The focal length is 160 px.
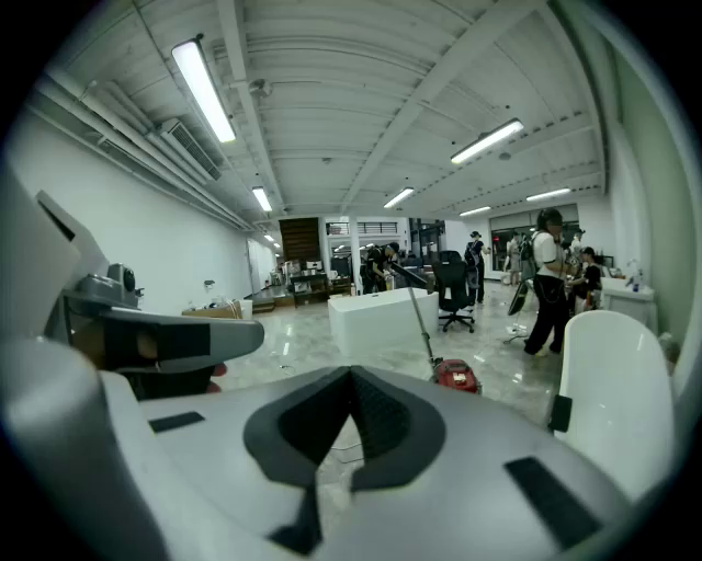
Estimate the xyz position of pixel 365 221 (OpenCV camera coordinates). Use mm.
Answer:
(446, -2095, 5376)

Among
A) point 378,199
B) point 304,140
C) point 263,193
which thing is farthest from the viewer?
point 378,199

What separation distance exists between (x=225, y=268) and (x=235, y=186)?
6.465ft

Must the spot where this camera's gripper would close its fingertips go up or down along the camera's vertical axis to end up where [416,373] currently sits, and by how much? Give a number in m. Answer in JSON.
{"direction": "down", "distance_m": 0.792}

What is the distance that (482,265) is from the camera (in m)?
2.944

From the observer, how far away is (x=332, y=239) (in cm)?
535.1

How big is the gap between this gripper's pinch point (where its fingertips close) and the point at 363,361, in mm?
1805

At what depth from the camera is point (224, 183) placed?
2.406m

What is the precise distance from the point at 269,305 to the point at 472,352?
457.7cm

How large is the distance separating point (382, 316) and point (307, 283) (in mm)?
3409

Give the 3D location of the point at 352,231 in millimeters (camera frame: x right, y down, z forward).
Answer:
(2, -1608, 4960)

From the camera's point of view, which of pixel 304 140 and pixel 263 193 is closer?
pixel 304 140

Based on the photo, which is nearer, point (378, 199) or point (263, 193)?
point (263, 193)

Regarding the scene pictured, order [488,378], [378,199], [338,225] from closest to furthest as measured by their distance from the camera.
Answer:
[488,378] → [378,199] → [338,225]

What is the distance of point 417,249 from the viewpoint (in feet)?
17.785

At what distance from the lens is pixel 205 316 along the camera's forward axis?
195.4 centimetres

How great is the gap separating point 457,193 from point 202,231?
623.7cm

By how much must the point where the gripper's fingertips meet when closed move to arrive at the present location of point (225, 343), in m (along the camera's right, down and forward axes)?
(-0.076, -0.014, -0.017)

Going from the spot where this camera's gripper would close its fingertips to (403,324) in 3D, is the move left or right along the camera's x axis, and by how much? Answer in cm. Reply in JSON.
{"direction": "right", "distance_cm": 63.9}

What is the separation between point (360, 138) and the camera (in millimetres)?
1934

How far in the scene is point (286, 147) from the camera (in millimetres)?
1912

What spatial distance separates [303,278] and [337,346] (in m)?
2.805

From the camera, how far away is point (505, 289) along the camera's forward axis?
3.908m

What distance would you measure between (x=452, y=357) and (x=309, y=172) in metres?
3.670

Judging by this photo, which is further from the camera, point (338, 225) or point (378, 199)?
point (338, 225)

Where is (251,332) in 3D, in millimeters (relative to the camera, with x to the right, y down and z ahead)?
(-75, 36, 110)

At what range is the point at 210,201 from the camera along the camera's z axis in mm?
2305
